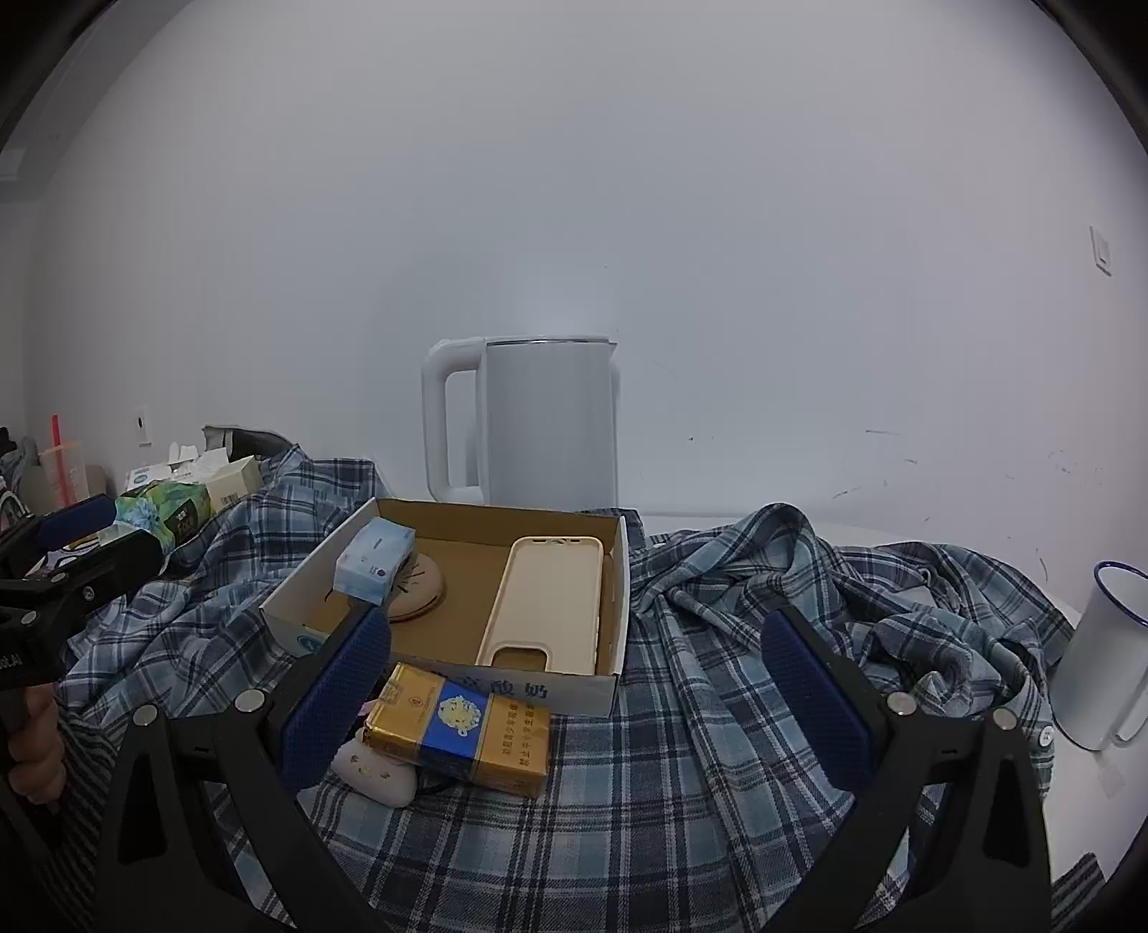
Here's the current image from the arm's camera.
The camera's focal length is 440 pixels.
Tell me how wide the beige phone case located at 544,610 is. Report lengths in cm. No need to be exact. around 7 centimetres
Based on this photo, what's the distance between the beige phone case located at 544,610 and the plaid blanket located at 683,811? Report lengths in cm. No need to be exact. around 17 centimetres
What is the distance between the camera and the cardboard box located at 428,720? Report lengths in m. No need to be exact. around 0.18 metres
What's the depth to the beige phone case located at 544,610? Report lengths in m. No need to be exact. around 0.29 metres
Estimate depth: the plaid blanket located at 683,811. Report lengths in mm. around 159 millimetres
